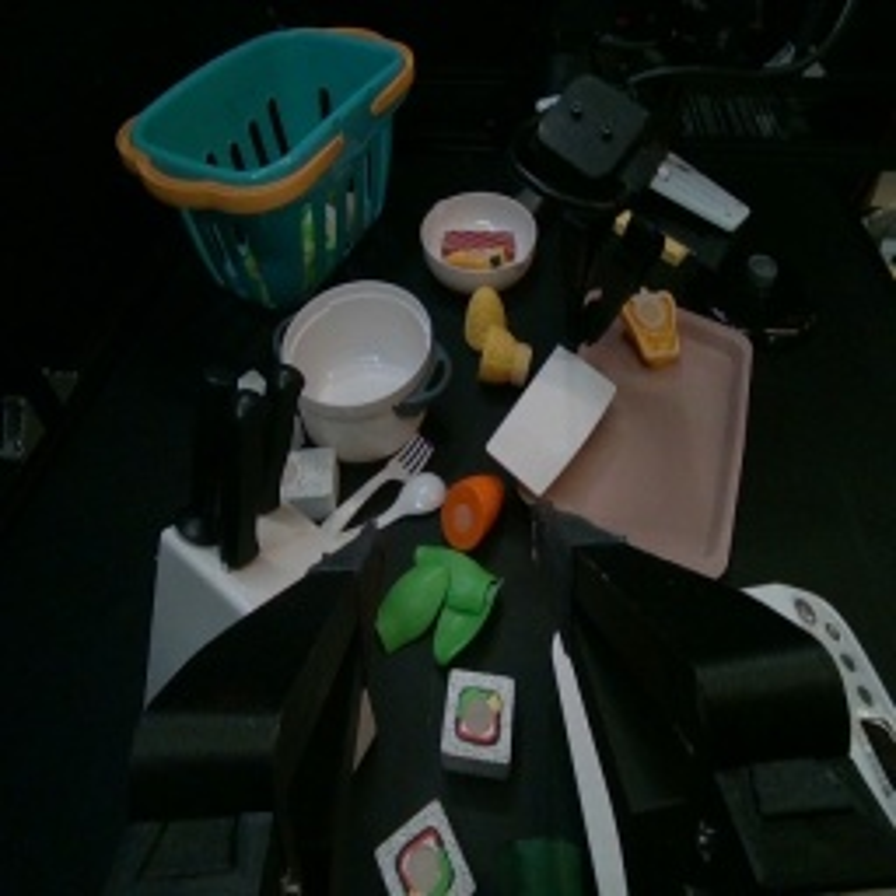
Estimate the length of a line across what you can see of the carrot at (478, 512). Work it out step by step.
Real size ≈ 4.1 cm
Edge pixels: (442, 512), (498, 512)
Size in pixels = 498 - 442 = 56 px
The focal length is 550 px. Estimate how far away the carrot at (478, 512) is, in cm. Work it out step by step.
Distance = focal length · real size / size in pixels = 550 · 4.1 / 56 = 40.3 cm
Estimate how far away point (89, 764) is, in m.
0.349
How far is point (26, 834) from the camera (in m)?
0.328
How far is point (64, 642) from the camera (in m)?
0.394
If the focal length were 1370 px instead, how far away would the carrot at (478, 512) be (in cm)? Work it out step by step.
Distance = focal length · real size / size in pixels = 1370 · 4.1 / 56 = 100.3 cm
